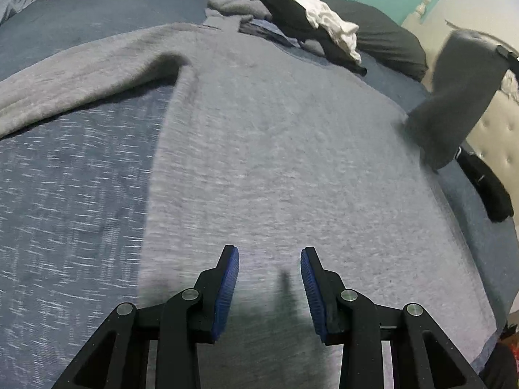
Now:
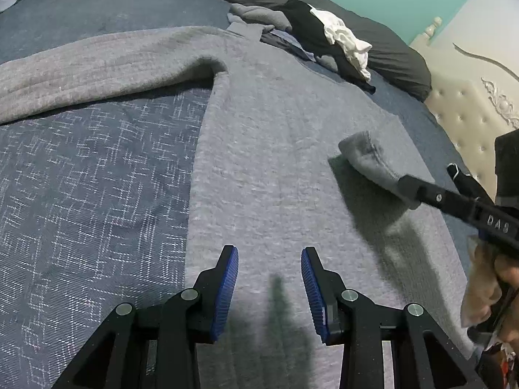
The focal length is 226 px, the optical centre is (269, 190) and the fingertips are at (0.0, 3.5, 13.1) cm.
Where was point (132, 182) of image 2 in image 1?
[96, 187]
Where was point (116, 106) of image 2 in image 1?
[83, 114]
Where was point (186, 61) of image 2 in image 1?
[149, 60]
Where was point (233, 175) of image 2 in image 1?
[195, 171]
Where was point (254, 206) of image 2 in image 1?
[218, 201]
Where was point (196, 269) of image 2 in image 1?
[146, 272]
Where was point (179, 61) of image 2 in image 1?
[144, 61]
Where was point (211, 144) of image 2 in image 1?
[169, 141]
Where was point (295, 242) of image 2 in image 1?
[266, 238]
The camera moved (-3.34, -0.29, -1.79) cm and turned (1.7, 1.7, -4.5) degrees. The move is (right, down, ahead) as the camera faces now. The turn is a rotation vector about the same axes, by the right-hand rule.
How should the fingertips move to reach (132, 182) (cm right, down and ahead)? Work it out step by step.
Match in image 1: (96, 187)
Lens distortion: too large to triangulate
Depth by eye ≈ 15.2 cm
Right of the camera ≈ -10.6 cm
Down from the camera ≈ -0.7 cm
Offset = (right, down, depth) - fingertips = (-10.6, -0.7, 15.2) - (0.0, 3.5, 13.1) = (-10.6, -4.2, 2.1) cm
Between the fingers? no
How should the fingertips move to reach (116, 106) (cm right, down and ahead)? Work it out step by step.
Match in image 1: (83, 114)
Lens distortion: too large to triangulate
Depth by eye ≈ 16.7 cm
Right of the camera ≈ -14.6 cm
Down from the camera ≈ -8.0 cm
Offset = (right, down, depth) - fingertips = (-14.6, -8.0, 16.7) - (0.0, 3.5, 13.1) = (-14.6, -11.5, 3.6) cm
Between the fingers? no
